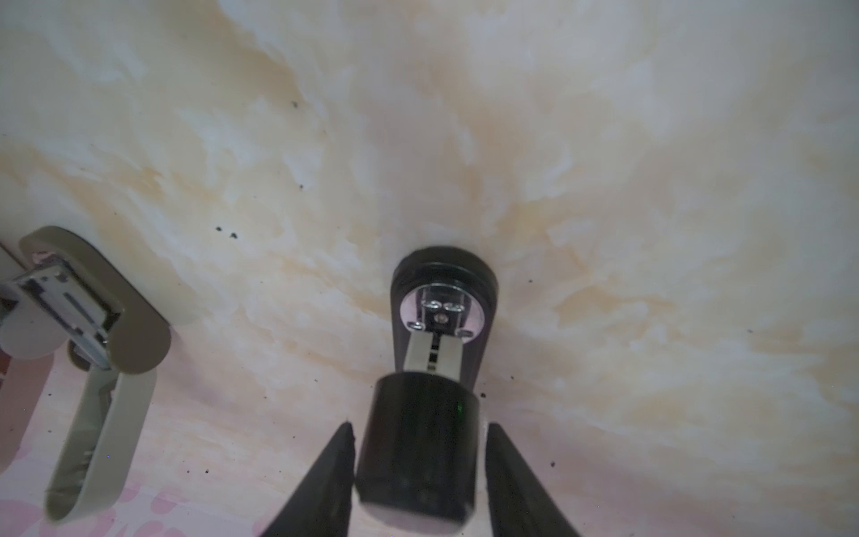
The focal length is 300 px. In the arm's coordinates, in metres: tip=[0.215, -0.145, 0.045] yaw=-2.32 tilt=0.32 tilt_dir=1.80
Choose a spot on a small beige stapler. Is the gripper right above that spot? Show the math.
Small beige stapler: pixel (73, 286)
Where the gripper would land: (432, 333)
Gap right in the picture ≈ -0.144 m
Gap up in the picture ≈ 0.014 m
Picture right, in the arm's axes = (cos(yaw), sin(yaw)) = (cos(-2.32), sin(-2.32)) = (-0.681, -0.732)
Picture up, in the arm's axes = (-sin(yaw), cos(yaw)) = (0.732, -0.681)
Move = gap right × picture right + gap up × picture up = -0.144 × (-0.681, -0.732) + 0.014 × (0.732, -0.681) = (0.108, 0.096) m
New position = tip + move = (0.215, -0.145) + (0.108, 0.096) = (0.323, -0.049) m
Distance to move = √(0.108² + 0.096²) = 0.144 m
Lined up (within 0.02 m)? 0.144 ≥ 0.02, so no
